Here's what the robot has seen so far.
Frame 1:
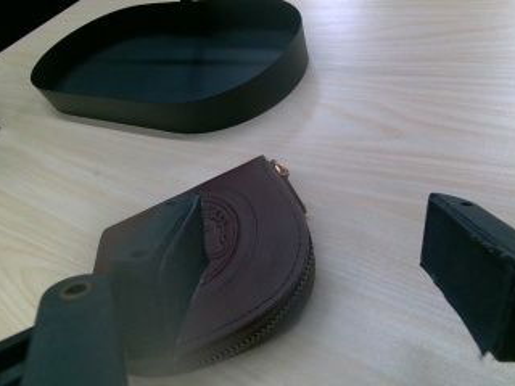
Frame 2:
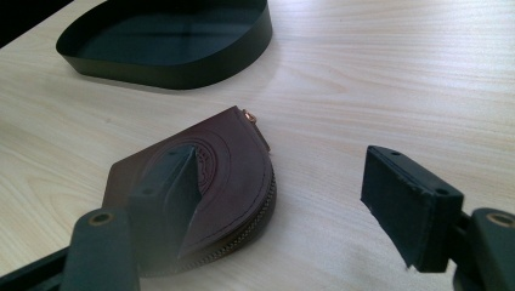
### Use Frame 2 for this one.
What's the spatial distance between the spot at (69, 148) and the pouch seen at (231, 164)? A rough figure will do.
About 19 centimetres

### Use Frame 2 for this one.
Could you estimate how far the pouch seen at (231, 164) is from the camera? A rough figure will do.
About 15 centimetres

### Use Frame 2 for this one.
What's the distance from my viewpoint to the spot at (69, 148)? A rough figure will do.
About 25 centimetres

